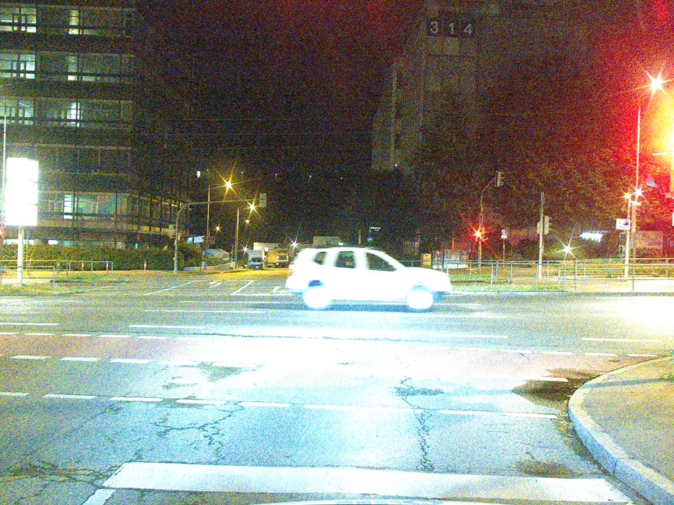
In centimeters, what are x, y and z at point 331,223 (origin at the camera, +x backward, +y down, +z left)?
(-7917, -325, 60)

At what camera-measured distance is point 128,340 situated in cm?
1152

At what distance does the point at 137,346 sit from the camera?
1093cm

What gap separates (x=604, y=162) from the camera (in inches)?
1958

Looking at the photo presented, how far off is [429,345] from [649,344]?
4194 millimetres

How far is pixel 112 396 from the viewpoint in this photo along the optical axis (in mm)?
7217

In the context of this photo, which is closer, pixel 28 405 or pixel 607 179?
pixel 28 405

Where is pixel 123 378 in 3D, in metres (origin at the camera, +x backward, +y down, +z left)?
(-8.19, 1.43, 2.55)

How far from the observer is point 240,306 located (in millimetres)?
18958

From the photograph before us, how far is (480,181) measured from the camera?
5081cm

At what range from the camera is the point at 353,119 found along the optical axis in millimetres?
27428

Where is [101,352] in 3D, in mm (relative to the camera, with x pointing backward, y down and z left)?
(-10158, 1409, 3486)

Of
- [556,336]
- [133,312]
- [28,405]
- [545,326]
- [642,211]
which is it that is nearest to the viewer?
[28,405]

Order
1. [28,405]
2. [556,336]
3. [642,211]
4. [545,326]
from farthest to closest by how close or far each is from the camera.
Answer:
[642,211] > [545,326] > [556,336] > [28,405]

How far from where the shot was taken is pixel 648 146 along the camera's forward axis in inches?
1926

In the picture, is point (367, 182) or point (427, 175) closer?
point (427, 175)

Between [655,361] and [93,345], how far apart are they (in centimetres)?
873

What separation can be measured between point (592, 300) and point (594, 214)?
32200 millimetres

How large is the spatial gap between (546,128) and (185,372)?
5446cm

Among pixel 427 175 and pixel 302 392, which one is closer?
pixel 302 392

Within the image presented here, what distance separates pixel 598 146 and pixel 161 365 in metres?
48.3

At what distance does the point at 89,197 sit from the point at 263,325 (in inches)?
1958

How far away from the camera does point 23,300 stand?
21953 millimetres
